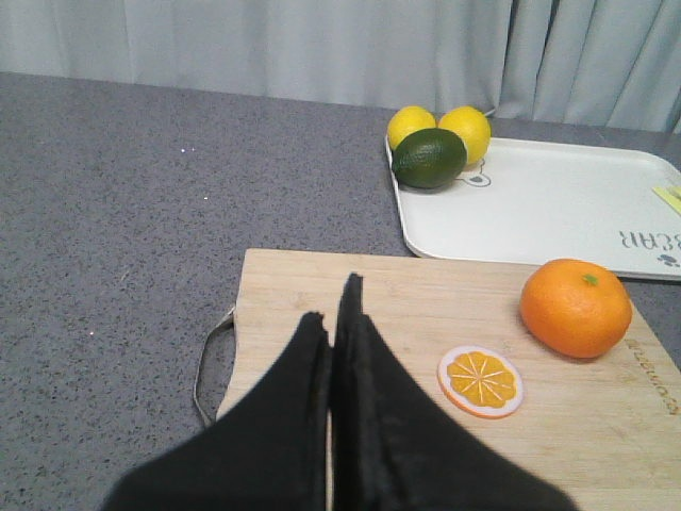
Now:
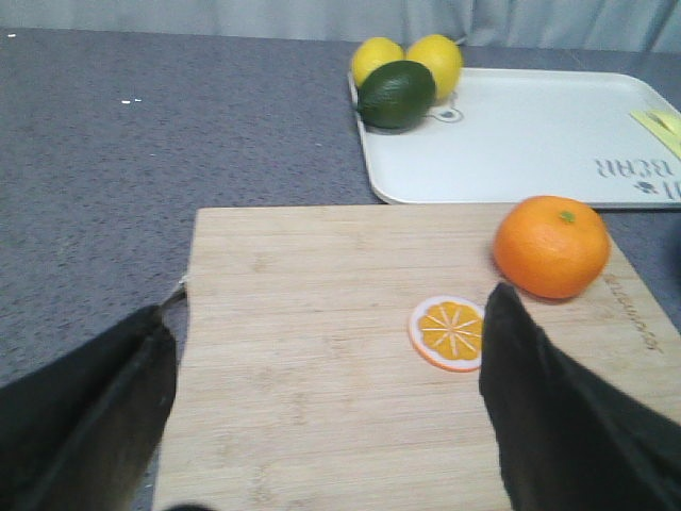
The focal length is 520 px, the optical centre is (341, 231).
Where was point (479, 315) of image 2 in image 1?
[506, 367]
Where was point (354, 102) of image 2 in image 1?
[389, 163]
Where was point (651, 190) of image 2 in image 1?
[674, 263]
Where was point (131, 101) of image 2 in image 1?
[187, 150]
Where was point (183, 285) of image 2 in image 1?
[231, 316]
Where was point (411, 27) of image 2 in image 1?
[443, 98]
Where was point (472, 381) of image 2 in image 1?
[499, 428]
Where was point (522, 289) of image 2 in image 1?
[548, 346]
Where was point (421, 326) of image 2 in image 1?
[450, 372]
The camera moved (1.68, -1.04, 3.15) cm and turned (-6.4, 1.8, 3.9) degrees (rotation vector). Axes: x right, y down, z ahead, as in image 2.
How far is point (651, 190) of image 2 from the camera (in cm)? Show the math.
In image 1: (674, 263)
Lens distortion: small
Without the rotation = (674, 263) rotated by (6.4, -1.8, -3.9) degrees = (651, 183)
Disparity in y = 183 − 190 = -7 px, too small to triangulate
Estimated depth ≈ 49.8 cm
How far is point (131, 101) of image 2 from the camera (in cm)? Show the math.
In image 1: (187, 150)
Lens distortion: small
Without the rotation = (187, 150) rotated by (6.4, -1.8, -3.9) degrees = (158, 100)
Disparity in x = 158 − 131 = 27 px
Pixels from centre = 158 − 341 = -183 px
Depth = (focal length × move right − pixels from centre × move ahead) / disparity = (520 × 1.68 − (-183) × 3.15) / 27 = (873.6 − (-576.45)) / 27 = 1450.05 / 27 = 53.7 cm
